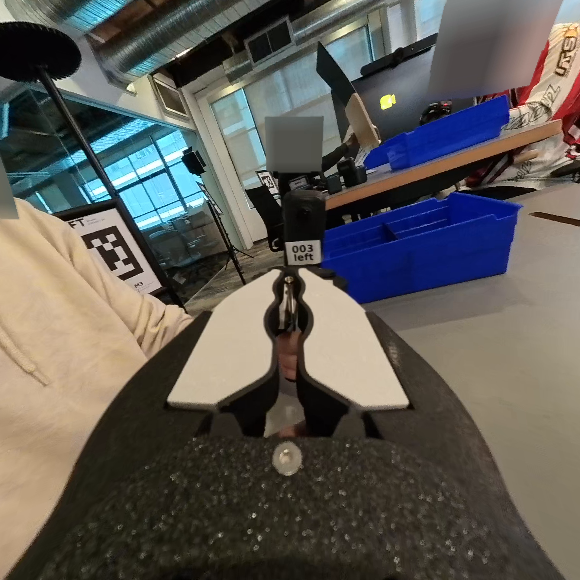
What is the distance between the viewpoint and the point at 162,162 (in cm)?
442.9

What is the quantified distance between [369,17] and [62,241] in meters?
5.391

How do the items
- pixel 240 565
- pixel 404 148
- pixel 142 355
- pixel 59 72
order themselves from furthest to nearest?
pixel 59 72 > pixel 404 148 > pixel 142 355 > pixel 240 565

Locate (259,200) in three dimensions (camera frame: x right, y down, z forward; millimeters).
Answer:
(-290, -865, 2349)

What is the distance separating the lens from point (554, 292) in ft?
1.014

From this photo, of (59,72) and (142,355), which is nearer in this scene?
(142,355)

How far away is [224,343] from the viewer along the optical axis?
80mm

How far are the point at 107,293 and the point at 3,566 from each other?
0.294m

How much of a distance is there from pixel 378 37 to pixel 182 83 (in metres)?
3.133

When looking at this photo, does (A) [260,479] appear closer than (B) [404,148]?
Yes

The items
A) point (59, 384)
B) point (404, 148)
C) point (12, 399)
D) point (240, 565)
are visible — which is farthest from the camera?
point (404, 148)

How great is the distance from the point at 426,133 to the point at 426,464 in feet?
3.095

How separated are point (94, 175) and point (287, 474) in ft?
17.287

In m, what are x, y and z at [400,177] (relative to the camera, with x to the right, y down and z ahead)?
(0.317, -0.322, 0.697)

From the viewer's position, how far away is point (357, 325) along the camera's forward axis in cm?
8.8

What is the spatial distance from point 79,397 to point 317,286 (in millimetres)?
356

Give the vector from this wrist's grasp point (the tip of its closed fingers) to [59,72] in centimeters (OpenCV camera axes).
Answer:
(-121.7, -114.2, 114.4)

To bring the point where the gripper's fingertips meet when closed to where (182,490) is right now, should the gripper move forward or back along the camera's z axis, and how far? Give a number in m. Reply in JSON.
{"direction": "back", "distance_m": 0.099}

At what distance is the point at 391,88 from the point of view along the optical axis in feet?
10.389

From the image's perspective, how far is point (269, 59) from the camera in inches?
139.75

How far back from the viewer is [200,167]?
3.519 m

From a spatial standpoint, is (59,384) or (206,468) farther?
(59,384)

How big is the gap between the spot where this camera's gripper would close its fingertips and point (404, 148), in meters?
0.856

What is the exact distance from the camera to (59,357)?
0.296 meters

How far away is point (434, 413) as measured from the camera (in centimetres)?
6.2

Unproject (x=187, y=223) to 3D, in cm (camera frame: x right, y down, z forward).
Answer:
(-190.7, -124.1, 451.2)

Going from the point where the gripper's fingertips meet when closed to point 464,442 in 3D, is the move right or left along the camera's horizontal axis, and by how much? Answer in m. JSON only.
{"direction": "right", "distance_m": 0.041}
